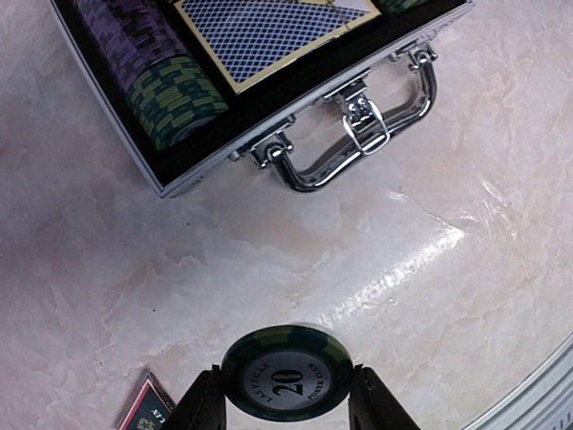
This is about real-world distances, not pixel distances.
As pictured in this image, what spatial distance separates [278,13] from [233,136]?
6.9 cm

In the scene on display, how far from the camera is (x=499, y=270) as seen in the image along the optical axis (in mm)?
197

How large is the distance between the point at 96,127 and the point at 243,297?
13.2 centimetres

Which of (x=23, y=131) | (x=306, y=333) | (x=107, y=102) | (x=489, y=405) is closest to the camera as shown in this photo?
(x=306, y=333)

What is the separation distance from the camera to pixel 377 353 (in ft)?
0.640

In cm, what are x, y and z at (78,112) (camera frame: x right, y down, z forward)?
(-12.5, -6.2, 17.1)

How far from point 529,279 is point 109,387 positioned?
0.306 metres

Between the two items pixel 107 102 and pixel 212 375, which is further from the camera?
pixel 107 102

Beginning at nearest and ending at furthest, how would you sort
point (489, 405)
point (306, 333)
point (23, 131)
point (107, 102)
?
point (306, 333) < point (107, 102) < point (23, 131) < point (489, 405)

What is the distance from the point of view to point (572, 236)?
201 millimetres

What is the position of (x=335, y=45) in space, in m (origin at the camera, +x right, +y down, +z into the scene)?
(0.025, -0.085, 0.153)

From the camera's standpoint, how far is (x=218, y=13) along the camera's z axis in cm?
14.8

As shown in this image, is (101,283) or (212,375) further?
(101,283)

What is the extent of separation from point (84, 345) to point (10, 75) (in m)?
0.192

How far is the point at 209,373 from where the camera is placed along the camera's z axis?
0.087 m

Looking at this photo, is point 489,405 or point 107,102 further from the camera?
point 489,405

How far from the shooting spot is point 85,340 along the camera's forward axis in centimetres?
18.2

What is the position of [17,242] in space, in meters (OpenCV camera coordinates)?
(-0.178, 0.018, 0.174)

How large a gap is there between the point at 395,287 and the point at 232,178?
0.375 ft

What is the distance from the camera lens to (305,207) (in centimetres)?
18.5

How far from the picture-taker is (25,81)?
0.543ft

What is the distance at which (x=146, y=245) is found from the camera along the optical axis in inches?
7.11

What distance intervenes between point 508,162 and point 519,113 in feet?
0.125
